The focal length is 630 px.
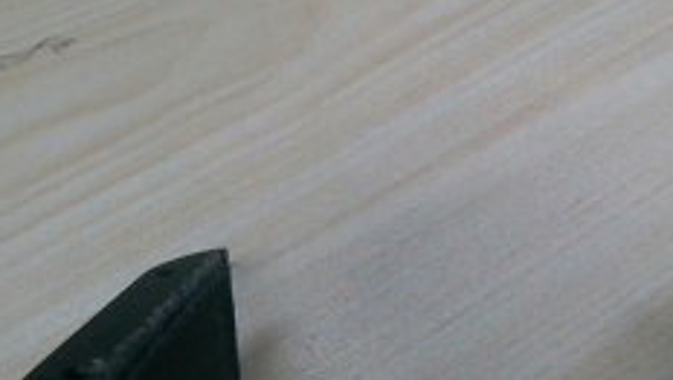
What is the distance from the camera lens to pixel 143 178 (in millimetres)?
136

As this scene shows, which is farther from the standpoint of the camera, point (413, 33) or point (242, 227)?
point (413, 33)

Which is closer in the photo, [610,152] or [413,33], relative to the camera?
[610,152]

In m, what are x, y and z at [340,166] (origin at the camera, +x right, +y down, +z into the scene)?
(0.001, -0.005, 0.131)

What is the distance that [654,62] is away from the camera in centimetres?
13.5

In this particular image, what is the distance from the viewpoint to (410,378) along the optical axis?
0.106 m

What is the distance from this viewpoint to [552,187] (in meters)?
0.122

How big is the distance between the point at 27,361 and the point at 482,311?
82mm

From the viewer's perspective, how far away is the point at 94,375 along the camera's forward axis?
6.5cm

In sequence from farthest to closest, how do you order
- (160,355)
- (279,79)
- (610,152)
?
1. (279,79)
2. (610,152)
3. (160,355)

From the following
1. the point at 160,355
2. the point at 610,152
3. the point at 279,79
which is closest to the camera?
the point at 160,355

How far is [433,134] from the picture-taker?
0.434 ft

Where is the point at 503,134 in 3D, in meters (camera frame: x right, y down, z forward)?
(0.035, -0.012, 0.130)

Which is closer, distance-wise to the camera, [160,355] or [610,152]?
[160,355]

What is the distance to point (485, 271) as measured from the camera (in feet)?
0.376

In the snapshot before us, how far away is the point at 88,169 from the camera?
0.139 metres

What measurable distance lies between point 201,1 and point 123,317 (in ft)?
0.341

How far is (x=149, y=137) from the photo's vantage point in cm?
14.1

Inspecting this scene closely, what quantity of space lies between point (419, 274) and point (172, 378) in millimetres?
53

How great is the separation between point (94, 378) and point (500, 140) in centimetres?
9.2

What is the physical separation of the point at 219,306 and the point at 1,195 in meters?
0.072

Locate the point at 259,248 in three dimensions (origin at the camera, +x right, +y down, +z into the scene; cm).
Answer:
(-1.4, 1.1, 12.4)
